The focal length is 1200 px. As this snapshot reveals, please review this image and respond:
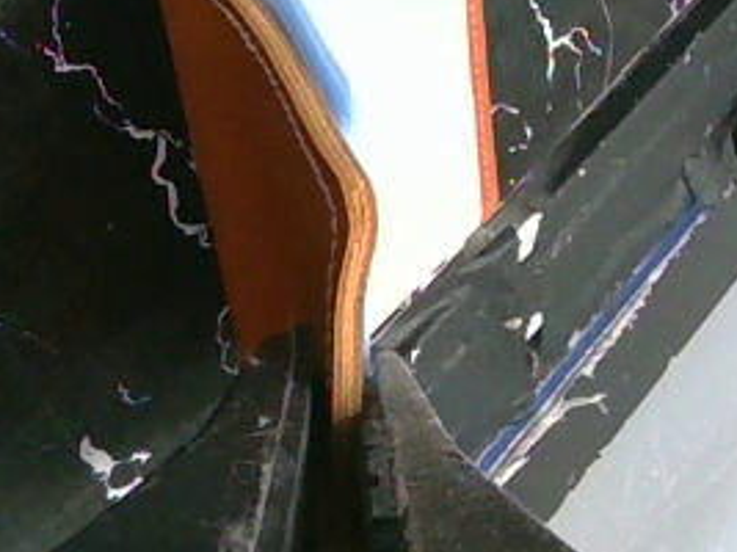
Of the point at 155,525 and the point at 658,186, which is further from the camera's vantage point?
the point at 658,186

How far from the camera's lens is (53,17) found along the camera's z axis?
0.17 m

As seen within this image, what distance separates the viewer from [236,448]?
10.2 centimetres

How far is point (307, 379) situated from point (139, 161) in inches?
3.29

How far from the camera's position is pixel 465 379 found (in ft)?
1.03

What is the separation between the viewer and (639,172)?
0.34 metres

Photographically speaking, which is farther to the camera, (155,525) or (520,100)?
(520,100)

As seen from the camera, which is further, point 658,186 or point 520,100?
point 658,186

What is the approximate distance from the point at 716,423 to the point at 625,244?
15.8 centimetres

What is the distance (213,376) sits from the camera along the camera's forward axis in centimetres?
23.2

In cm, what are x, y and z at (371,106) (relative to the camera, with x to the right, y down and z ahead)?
(0.0, -3.2, 22.4)

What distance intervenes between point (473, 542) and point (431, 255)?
0.601ft

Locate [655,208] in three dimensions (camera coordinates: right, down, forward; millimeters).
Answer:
(87, -21, 363)

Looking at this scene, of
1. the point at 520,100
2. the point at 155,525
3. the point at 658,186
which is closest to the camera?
the point at 155,525

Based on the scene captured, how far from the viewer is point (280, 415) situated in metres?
0.11

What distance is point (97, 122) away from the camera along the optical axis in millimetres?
186

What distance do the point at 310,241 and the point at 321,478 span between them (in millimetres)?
33

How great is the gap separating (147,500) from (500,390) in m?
0.24

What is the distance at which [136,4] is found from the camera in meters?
0.18

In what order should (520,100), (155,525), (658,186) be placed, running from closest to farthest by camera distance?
1. (155,525)
2. (520,100)
3. (658,186)

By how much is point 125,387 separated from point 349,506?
10.7cm

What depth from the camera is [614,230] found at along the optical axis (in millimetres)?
346

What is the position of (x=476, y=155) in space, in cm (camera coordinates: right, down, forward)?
(2.4, -2.7, 26.2)
